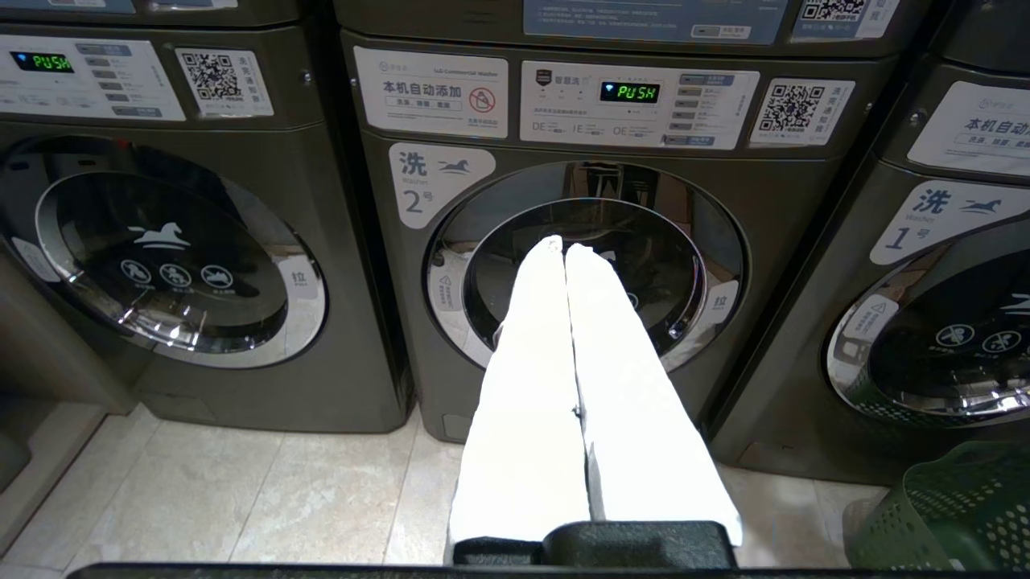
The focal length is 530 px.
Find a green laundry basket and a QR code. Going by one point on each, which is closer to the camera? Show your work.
Green laundry basket: pixel (949, 521), depth ≈ 118.7 cm
QR code: pixel (209, 67), depth ≈ 65.4 cm
Depths: 65.4 < 118.7
Answer: QR code
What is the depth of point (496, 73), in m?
0.624
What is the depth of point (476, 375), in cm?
107.7
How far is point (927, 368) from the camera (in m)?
0.942
